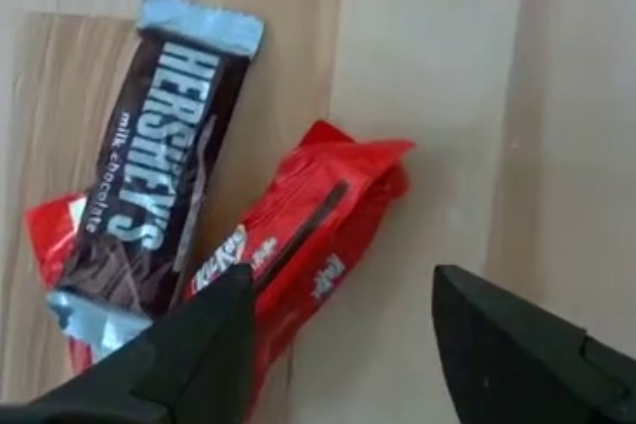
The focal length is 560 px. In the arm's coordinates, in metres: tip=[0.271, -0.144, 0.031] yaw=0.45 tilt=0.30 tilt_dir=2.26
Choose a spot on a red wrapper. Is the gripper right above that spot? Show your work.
Red wrapper: pixel (293, 258)
Where the gripper would land: (344, 264)
Offset right in the picture ≈ -0.012 m
Offset up in the picture ≈ 0.003 m
Picture right, in the arm's axes = (cos(yaw), sin(yaw)) = (cos(0.45), sin(0.45)) = (0.900, 0.435)
Picture up, in the arm's axes = (-sin(yaw), cos(yaw)) = (-0.435, 0.900)
Move = offset right × picture right + offset up × picture up = -0.012 × (0.900, 0.435) + 0.003 × (-0.435, 0.900) = (-0.012, -0.003) m
Goal = tip + move = (0.271, -0.144) + (-0.012, -0.003) = (0.259, -0.147) m
Distance to move = √((-0.012)² + (-0.003)²) = 0.012 m
Lined up (within 0.02 m)? 0.012 < 0.02, so yes
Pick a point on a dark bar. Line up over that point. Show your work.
Dark bar: pixel (155, 170)
Where the gripper would land: (344, 264)
Offset right in the picture ≈ -0.045 m
Offset up in the picture ≈ 0.023 m
Picture right, in the arm's axes = (cos(yaw), sin(yaw)) = (cos(0.45), sin(0.45)) = (0.900, 0.435)
Picture up, in the arm's axes = (-sin(yaw), cos(yaw)) = (-0.435, 0.900)
Move = offset right × picture right + offset up × picture up = -0.045 × (0.900, 0.435) + 0.023 × (-0.435, 0.900) = (-0.051, 0.001) m
Goal = tip + move = (0.271, -0.144) + (-0.051, 0.001) = (0.220, -0.143) m
Distance to move = √((-0.051)² + 0.001²) = 0.051 m
Lined up to begin with (within 0.02 m)? 0.051 ≥ 0.02, so no
